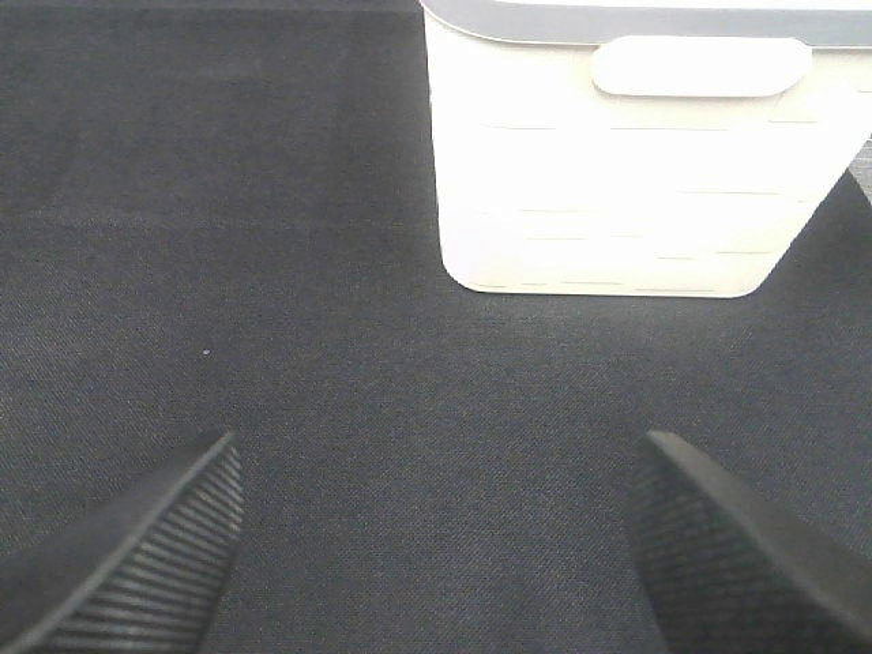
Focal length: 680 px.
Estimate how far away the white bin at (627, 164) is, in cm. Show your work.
Actual size ≈ 21.0 cm
Edges: (433, 149), (860, 149)
Size in the image = 860 − 433 = 427 px
Distance from the camera = focal length × actual size ÷ size in the image = 680 × 21.0 ÷ 427 = 33.4 cm
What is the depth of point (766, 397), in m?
0.41
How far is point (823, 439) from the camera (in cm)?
38.8
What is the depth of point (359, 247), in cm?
47.9
